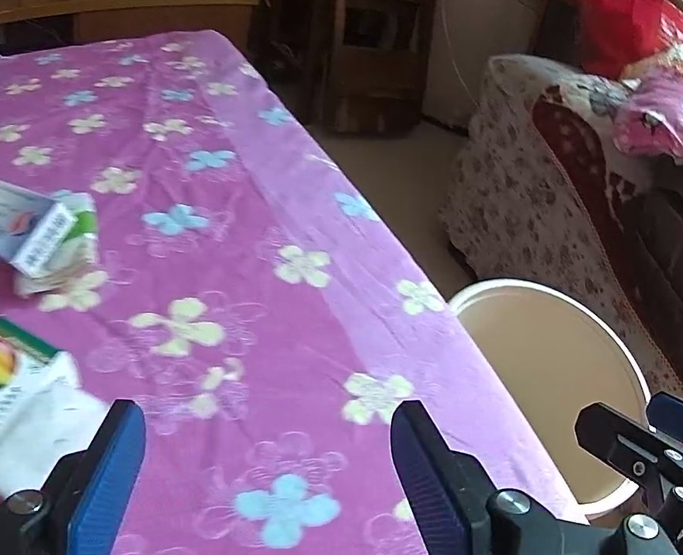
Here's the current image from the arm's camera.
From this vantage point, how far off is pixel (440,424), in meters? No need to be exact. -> about 0.25 meters
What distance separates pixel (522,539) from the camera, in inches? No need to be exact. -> about 3 inches
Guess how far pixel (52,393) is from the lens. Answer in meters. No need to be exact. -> about 0.16 meters
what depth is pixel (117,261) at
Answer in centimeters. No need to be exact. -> about 28 centimeters
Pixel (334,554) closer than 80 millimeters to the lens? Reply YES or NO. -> NO
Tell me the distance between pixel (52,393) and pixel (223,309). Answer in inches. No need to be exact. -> about 5 inches
